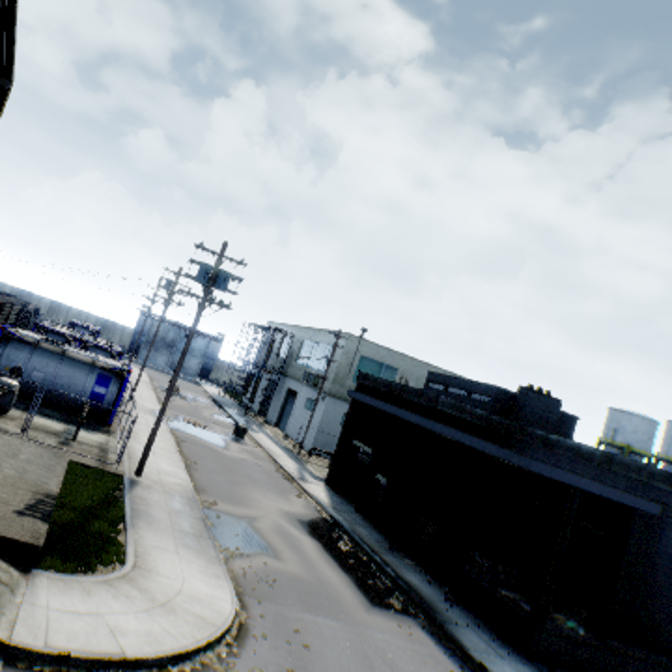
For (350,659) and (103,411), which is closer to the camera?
(350,659)

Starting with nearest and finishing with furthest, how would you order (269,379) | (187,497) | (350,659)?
1. (350,659)
2. (187,497)
3. (269,379)

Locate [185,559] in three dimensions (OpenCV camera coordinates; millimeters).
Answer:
(-4396, 6216, 17446)

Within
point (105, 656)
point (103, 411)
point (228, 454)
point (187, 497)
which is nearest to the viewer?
point (105, 656)

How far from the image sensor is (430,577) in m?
26.3

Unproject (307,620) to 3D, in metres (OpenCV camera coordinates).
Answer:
(-0.96, 7.61, 17.37)

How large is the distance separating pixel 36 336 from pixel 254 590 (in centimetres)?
1907

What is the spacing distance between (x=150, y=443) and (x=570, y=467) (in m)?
17.3

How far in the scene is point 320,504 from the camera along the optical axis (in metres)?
32.0

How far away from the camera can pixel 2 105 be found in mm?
16858

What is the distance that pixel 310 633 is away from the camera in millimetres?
16669

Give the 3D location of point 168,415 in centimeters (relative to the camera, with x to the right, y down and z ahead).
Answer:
(-1213, 546, 4231)

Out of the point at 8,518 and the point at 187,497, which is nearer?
the point at 8,518

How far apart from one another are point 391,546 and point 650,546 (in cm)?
1023

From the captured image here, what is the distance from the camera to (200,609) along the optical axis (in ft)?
48.7

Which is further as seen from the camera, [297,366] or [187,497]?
[297,366]

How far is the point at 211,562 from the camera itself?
59.0 ft

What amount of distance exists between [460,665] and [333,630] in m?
4.01

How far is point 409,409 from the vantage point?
32.0 meters

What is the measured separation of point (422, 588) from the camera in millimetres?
24219

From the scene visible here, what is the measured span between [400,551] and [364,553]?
275cm

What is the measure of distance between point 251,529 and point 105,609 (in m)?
10.8

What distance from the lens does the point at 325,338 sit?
5298cm
